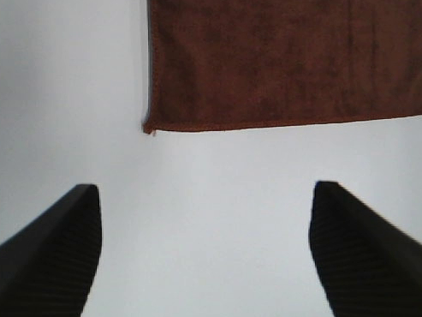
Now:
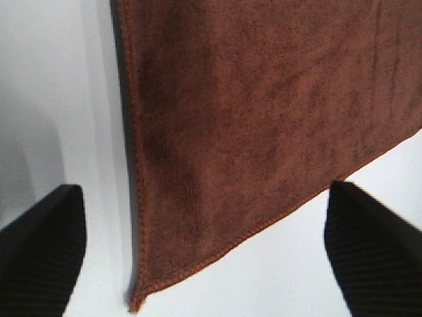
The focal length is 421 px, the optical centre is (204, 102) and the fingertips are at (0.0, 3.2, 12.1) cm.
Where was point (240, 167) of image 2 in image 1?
[227, 72]
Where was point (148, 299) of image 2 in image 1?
[158, 132]
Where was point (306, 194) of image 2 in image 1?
[287, 118]
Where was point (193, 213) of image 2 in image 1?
[191, 88]
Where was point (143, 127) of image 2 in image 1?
[159, 20]
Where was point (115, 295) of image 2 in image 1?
[136, 118]
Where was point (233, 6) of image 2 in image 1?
out of view
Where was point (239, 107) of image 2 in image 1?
[226, 32]
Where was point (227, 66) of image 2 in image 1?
[217, 2]
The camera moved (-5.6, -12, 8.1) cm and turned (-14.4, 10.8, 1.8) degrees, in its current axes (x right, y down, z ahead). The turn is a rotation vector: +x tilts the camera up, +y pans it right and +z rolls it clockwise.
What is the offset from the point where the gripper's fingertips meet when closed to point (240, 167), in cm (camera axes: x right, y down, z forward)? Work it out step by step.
Match in image 1: (227, 72)
Lens distortion: small
Corrected for the turn = (227, 72) rotated by (14.4, -10.8, -1.8) degrees = (143, -39)
Disparity in y = -39 − 167 = -206 px
Pixels from centre = -39 − 102 = -141 px
Depth = (focal length × move down − pixels from centre × move ahead) / disparity = (421 × (-12) − (-141) × 8.1) / (-206) = (-5052 − (-1142.1)) / (-206) = -3909.9 / (-206) = 19.0 cm
Right of the camera = (x − centre x) × depth / focal length = (240 − 204) × 19.0 / 421 = 1.6 cm
Down from the camera = (y − centre y) × depth / focal length = (167 − 102) × 19.0 / 421 = 2.9 cm
From the fingertips = (right, down, depth) − fingertips = (1.6, 2.9, 19.0) − (0.0, 3.2, 12.1) = (1.6, -0.3, 6.9) cm
Would closing now pinch that exact spot? no
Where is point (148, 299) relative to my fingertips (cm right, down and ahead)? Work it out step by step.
Match in image 1: (158, 132)
Lens distortion: small
Corrected for the turn = (158, 132) rotated by (14.4, -10.8, -1.8) degrees = (73, 27)
Disparity in y = 27 − 299 = -272 px
Pixels from centre = 27 − 102 = -75 px
Depth = (focal length × move down − pixels from centre × move ahead) / disparity = (421 × (-12) − (-75) × 8.1) / (-272) = (-5052 − (-607.5)) / (-272) = -4444.5 / (-272) = 16.3 cm
Right of the camera = (x − centre x) × depth / focal length = (148 − 204) × 16.3 / 421 = -2.2 cm
Down from the camera = (y − centre y) × depth / focal length = (299 − 102) × 16.3 / 421 = 7.6 cm
From the fingertips = (right, down, depth) − fingertips = (-2.2, 7.6, 16.3) − (0.0, 3.2, 12.1) = (-2.2, 4.4, 4.2) cm
Would closing now pinch that exact spot? no
